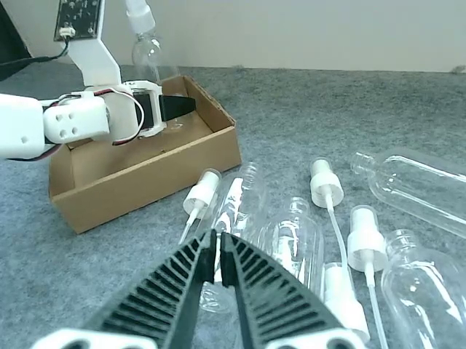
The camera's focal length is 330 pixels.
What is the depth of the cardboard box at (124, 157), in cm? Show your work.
True size ≈ 15.7 cm
Opposite edges: (50, 190), (226, 112)
Size in the image = sqrt((226 - 50)^2 + (190 - 112)^2) = 193 px
Depth = focal length * true size / size in the image = 330 * 15.7 / 193 = 26.8 cm
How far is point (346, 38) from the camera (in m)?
0.39
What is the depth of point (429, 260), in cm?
20.3
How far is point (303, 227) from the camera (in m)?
0.24
